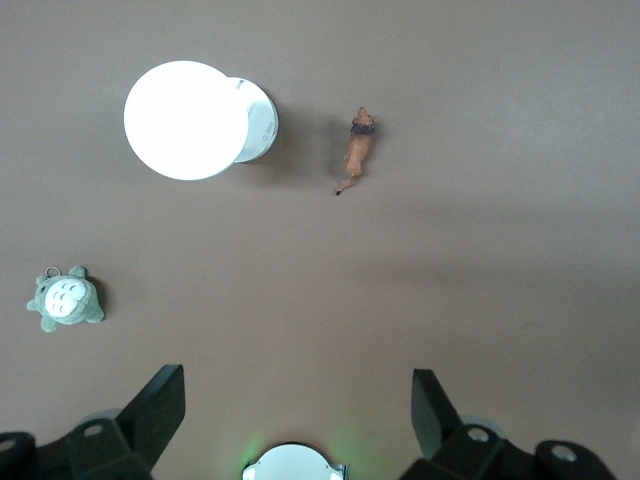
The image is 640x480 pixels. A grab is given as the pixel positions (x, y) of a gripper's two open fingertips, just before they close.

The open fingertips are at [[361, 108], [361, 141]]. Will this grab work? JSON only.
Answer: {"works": false, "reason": "finger_hits_object"}

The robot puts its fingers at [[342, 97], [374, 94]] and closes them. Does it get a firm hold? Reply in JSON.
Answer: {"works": false, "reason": "misses"}

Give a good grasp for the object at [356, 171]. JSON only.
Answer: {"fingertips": [[341, 141], [374, 150]]}

